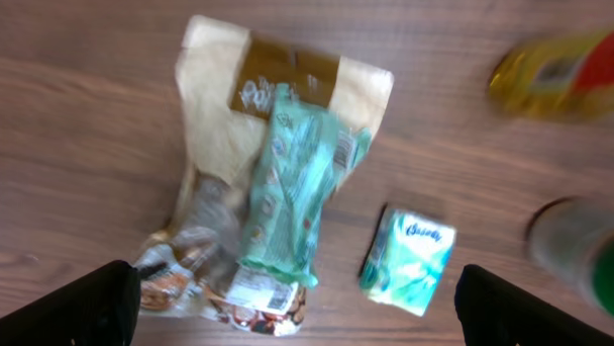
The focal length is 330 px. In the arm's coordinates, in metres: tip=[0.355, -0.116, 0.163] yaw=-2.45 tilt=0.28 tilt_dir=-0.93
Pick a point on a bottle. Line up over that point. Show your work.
Bottle: pixel (570, 236)
Where the gripper would land: (287, 186)
Gap right in the image: about 0.206 m
Gap up in the image: about -0.041 m
Image right, in the arm's axes = (cos(yaw), sin(yaw)) = (cos(-2.45), sin(-2.45)) = (-0.770, -0.638)
Image up, in the arm's axes = (-sin(yaw), cos(yaw)) = (0.638, -0.770)
Move = gap right * image right + gap up * image up = 0.206 * (-0.770, -0.638) + (-0.041) * (0.638, -0.770) = (-0.185, -0.100) m
Goal = tip + move = (0.355, -0.116) + (-0.185, -0.100) = (0.170, -0.216) m
Distance to move = sqrt((-0.185)^2 + (-0.100)^2) = 0.210 m
Lined up before the move (within 0.02 m)? 0.210 >= 0.02, so no
